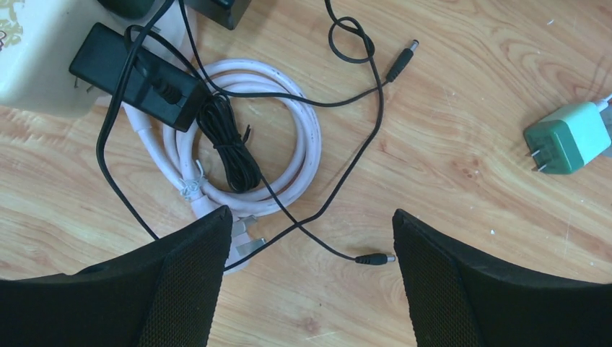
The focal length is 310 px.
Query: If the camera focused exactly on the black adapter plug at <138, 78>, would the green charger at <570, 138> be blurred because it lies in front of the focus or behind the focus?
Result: behind the focus
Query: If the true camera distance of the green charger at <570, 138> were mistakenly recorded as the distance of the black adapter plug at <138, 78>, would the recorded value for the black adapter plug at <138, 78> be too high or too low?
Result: too high
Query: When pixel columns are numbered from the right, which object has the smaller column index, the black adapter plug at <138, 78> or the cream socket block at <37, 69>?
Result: the black adapter plug
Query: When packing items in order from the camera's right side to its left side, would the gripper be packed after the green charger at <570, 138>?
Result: yes
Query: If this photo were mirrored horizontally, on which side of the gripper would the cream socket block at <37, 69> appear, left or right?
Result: right
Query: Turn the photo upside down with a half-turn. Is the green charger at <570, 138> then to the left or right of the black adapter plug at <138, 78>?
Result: left
